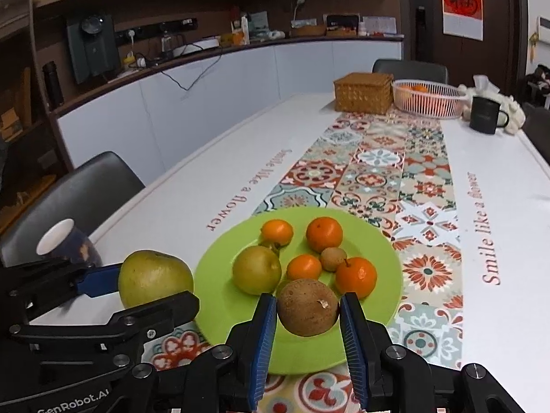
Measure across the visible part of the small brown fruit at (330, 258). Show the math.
True size ≈ 2.8 cm
Endpoints: (322, 267), (341, 248)
Apparent size = √((341 - 322)² + (267 - 248)²) = 27 px
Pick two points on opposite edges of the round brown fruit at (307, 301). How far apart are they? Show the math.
True size ≈ 2.7 cm
Endpoints: (306, 278), (309, 336)
Apparent size = √((309 - 306)² + (336 - 278)²) = 58 px
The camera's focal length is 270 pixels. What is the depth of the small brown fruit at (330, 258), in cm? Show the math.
Depth = focal length · true size / apparent size = 270 · 2.8 / 27 = 28.0 cm
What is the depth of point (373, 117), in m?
0.710
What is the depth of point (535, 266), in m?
0.259
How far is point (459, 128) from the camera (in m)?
0.638
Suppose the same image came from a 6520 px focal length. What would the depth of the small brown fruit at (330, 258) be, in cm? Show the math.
Depth = focal length · true size / apparent size = 6520 · 2.8 / 27 = 676.1 cm
